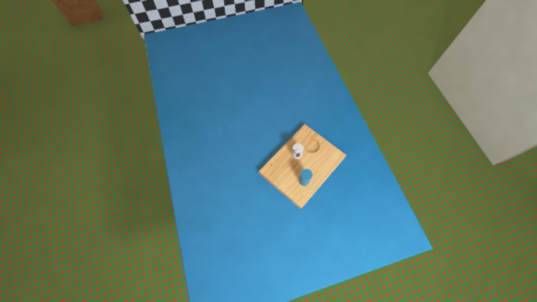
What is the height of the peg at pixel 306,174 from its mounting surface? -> About 2 in.
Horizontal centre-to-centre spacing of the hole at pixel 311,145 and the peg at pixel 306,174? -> About 4 in.
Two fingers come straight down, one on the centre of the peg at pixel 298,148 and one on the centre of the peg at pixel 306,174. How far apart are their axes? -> About 3 in.
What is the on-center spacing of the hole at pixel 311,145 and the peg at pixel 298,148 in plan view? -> About 2 in.
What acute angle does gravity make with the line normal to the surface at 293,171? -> About 0 degrees.
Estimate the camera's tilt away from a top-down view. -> About 25 degrees.
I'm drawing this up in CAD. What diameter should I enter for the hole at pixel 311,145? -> About 2 in.
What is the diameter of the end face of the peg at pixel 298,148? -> About 1 in.
